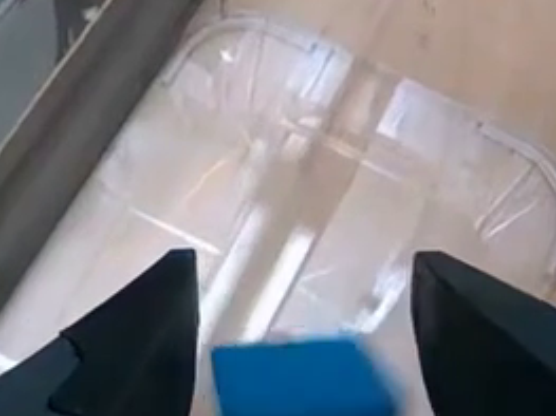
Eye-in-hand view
How far into the scene is point (3, 235), counting from the camera? Roughly is fine. Write numbers in words. -> nineteen centimetres
If I'm looking through this camera, how far away is point (159, 174)? Roughly is fine. Write numbers in words. -> twenty-two centimetres
Which one's nearer, point (544, 313) or point (332, 161)? -> point (544, 313)
Which one is closer to the lens, point (474, 284) or point (366, 66), in this image? -> point (474, 284)
Where along the depth axis is point (176, 288), counting from the camera? Roughly is fine. Write numbers in words. -> nine centimetres
If you stretched a string from point (3, 235) straight to point (544, 313), how long would it be? Roughly is fine. Write numbers in words. -> sixteen centimetres
